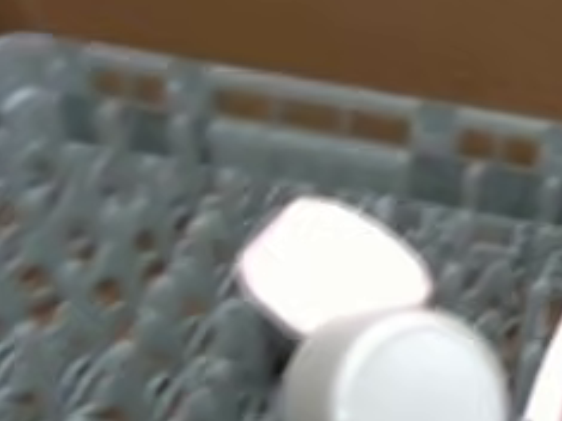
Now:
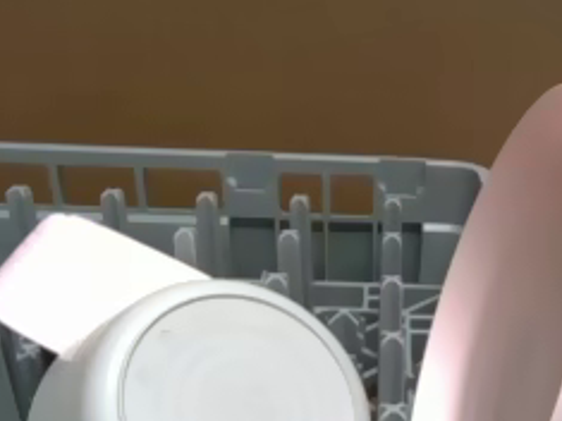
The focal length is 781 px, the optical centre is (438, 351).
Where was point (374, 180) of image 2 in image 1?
[540, 143]
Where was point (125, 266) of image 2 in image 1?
[344, 250]
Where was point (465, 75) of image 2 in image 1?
out of view
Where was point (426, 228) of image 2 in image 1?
out of view
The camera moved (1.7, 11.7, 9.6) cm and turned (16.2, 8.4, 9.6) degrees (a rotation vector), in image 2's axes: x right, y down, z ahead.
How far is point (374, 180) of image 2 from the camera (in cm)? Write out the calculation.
Match in image 1: (540, 143)
Lens distortion: small
Corrected for the turn = (540, 143) rotated by (-16.2, -8.4, -9.6) degrees = (407, 364)
Disparity in y = 364 - 180 = 184 px
Pixels from centre = 364 - 351 = 13 px
Depth = (focal length * move down - pixels from centre * move ahead) / disparity = (781 * 11.7 - 13 * 9.6) / 184 = (9137.7 - 124.8) / 184 = 9012.9 / 184 = 49.0 cm
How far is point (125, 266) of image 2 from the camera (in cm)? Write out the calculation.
Match in image 1: (344, 250)
Lens distortion: small
Corrected for the turn = (344, 250) rotated by (-16.2, -8.4, -9.6) degrees = (226, 500)
Disparity in y = 500 - 266 = 234 px
Pixels from centre = 500 - 351 = 149 px
Depth = (focal length * move down - pixels from centre * move ahead) / disparity = (781 * 11.7 - 149 * 9.6) / 234 = (9137.7 - 1430.4) / 234 = 7707.3 / 234 = 32.9 cm
